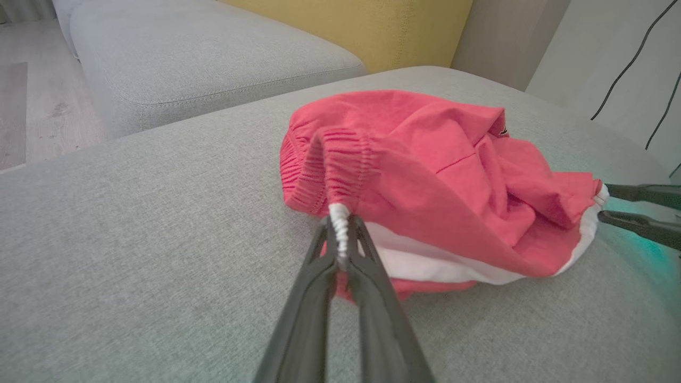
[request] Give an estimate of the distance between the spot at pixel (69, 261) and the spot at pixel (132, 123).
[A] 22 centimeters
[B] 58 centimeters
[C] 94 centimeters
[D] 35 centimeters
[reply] D
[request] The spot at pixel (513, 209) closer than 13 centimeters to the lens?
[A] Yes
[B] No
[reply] B
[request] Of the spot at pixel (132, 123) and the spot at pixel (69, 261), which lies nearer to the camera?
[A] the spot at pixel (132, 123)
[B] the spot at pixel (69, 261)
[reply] B
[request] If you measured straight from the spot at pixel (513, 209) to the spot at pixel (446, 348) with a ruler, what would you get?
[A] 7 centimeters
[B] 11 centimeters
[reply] B
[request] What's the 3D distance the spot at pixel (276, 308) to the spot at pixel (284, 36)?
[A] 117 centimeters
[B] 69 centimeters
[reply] B
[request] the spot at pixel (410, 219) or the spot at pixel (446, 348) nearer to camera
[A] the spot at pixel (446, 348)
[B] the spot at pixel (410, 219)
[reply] B
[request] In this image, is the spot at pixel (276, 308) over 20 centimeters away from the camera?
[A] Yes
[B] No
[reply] B
